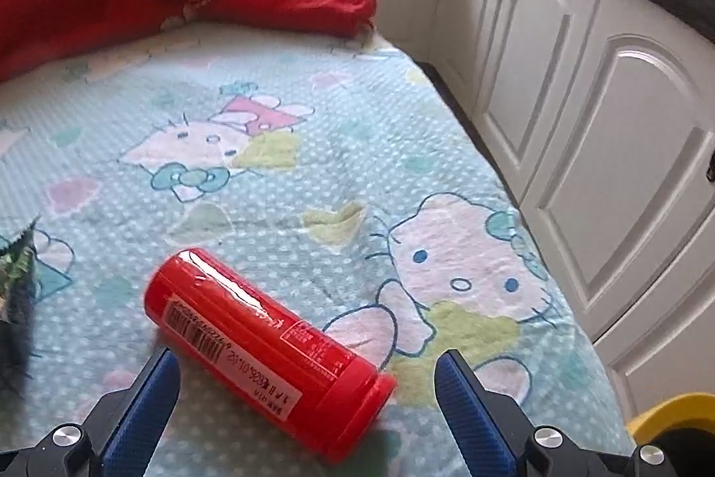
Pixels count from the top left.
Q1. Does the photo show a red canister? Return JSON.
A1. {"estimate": true}

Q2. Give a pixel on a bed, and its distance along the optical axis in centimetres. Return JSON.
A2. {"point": [246, 98], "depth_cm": 26.6}

